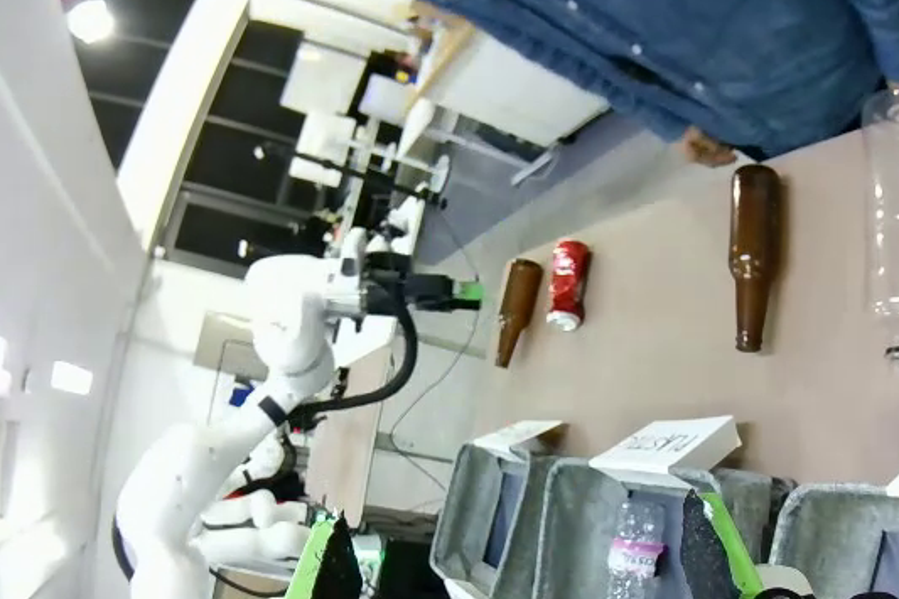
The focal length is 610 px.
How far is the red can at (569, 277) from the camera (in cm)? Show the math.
Real span ≈ 12.3 cm
Edges: (564, 330), (573, 241)
Span in pixels = √((573 − 564)² + (330 − 241)²) = 89 px
Depth = focal length × real span / span in pixels = 610 × 12.3 / 89 = 84.3 cm
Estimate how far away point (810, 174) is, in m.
0.486
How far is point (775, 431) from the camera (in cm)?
49.3
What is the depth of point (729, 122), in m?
0.555
